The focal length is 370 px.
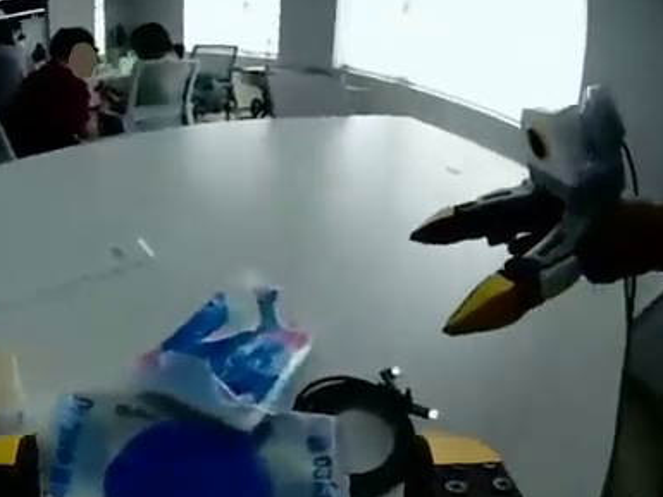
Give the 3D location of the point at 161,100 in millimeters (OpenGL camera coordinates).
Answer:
(-1011, 946, -1964)

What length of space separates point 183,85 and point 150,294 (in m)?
2.065

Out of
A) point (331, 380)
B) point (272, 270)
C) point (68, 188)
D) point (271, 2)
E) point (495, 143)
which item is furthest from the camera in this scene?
point (271, 2)

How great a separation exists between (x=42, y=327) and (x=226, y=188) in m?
0.385

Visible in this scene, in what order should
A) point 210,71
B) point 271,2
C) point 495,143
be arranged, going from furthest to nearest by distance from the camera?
point 271,2 → point 210,71 → point 495,143

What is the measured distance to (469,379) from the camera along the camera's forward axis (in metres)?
0.338

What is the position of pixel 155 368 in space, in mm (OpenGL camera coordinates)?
(-132, -94, -246)

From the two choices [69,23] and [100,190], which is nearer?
[100,190]

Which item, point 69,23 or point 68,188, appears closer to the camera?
point 68,188

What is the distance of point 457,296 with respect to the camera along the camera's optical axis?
1.467ft

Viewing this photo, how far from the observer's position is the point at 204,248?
1.467 feet

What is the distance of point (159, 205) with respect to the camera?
524 mm

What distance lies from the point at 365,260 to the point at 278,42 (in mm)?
3317

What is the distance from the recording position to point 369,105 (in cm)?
272.2

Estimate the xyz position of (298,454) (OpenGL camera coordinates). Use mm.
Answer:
(-17, -146, -231)

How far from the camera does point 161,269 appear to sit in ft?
1.305

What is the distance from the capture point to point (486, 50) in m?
1.941

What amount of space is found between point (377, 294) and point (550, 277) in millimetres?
247

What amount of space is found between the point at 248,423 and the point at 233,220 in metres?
0.332

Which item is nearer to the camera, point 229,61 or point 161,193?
point 161,193

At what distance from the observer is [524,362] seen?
0.369 meters

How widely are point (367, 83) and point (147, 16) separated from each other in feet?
12.350

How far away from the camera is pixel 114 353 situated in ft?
0.935
